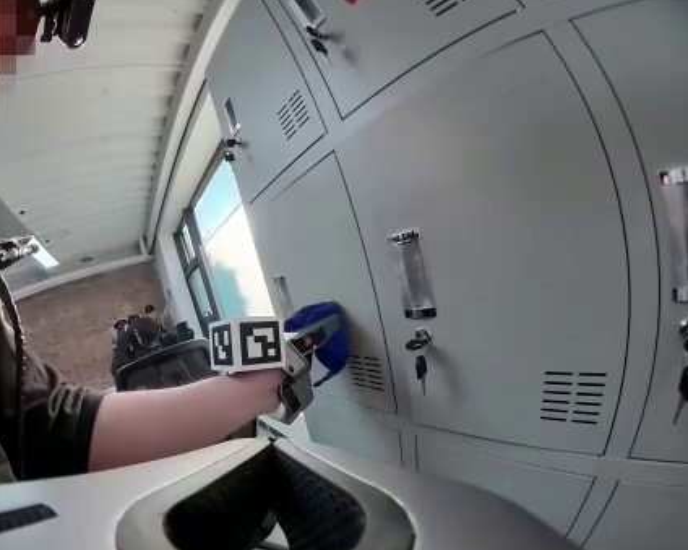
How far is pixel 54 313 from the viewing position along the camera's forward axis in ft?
6.861

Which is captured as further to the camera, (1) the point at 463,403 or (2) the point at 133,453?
(1) the point at 463,403

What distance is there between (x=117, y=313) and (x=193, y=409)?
13.826 feet

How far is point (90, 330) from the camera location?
2.434 meters

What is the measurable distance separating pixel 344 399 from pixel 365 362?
11.5 centimetres

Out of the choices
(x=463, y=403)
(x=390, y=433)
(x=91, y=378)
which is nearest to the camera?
(x=463, y=403)

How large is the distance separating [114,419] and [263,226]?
1.466ft

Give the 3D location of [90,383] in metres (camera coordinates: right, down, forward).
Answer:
(-3.856, 1.549, 2.226)

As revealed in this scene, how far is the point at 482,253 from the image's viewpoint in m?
0.263

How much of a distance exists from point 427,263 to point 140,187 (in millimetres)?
3273

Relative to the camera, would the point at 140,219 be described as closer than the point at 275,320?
No

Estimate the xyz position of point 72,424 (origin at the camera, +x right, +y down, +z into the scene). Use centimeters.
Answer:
(-30.1, 16.0, 13.3)

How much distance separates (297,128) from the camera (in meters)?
0.393

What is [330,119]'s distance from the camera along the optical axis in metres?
0.351

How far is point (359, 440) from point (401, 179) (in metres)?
0.466

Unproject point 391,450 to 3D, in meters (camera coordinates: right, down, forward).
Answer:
(0.103, 0.308, 0.383)

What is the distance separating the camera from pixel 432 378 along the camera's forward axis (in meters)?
0.318

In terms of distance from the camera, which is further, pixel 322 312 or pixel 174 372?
pixel 174 372

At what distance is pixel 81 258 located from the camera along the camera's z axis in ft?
7.931

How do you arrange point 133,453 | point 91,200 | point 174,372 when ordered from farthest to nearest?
point 91,200, point 174,372, point 133,453

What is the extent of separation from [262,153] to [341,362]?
43.0cm

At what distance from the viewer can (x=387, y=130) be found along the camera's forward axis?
0.303 meters

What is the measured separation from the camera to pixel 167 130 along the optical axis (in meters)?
1.670
